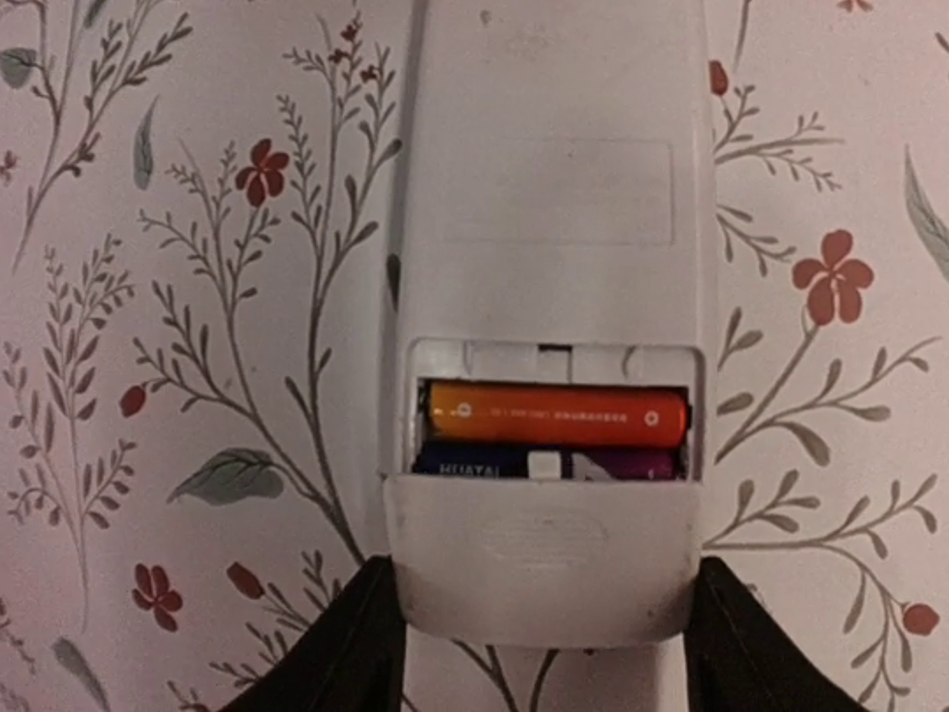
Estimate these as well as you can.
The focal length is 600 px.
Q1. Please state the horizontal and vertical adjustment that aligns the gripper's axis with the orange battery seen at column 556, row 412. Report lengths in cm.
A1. right: 0.2 / up: 2.9

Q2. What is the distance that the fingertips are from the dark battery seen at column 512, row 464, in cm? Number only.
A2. 2.4

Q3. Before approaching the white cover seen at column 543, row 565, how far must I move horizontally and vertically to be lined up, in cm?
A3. left: 0.0 / up: 0.9

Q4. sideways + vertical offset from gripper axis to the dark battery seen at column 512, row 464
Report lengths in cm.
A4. left: 0.5 / up: 2.1

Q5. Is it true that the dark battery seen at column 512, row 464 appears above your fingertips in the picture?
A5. yes

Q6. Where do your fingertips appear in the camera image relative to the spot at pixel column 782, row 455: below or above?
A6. below

